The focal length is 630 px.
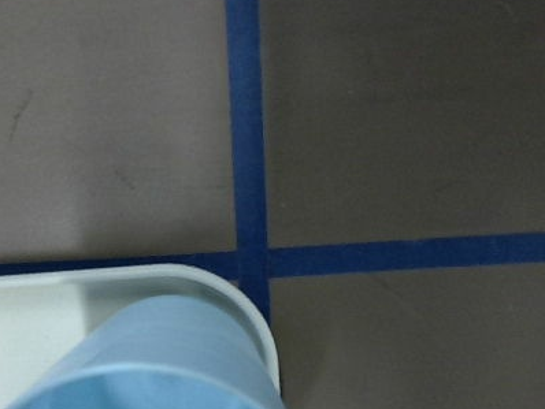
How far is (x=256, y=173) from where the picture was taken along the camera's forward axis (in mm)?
200

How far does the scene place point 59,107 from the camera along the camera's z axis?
0.633ft

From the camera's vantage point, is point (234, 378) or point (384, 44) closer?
point (234, 378)

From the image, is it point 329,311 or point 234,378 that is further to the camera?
point 329,311

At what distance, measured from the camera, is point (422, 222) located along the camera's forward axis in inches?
8.13

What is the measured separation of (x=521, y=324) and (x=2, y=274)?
172 mm

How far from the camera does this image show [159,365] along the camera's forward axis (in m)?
0.12

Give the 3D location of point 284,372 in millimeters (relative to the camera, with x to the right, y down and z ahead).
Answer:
(4, 57, 211)

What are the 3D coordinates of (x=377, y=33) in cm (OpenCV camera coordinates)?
(3.1, -5.1, 19.7)

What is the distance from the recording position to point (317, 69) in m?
0.20

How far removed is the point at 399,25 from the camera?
197mm

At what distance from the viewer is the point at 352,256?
20.7cm

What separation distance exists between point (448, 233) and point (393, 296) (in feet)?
0.09

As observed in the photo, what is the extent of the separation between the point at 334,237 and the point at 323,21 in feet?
0.22

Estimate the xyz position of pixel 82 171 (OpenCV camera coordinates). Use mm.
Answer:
(-59, -10, 196)

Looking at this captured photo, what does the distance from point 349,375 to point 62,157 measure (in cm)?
11.8

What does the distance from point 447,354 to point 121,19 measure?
150mm

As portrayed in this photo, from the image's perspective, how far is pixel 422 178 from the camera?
204 mm

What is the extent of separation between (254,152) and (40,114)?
66mm

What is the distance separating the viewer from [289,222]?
8.01 inches

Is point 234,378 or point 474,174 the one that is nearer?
point 234,378
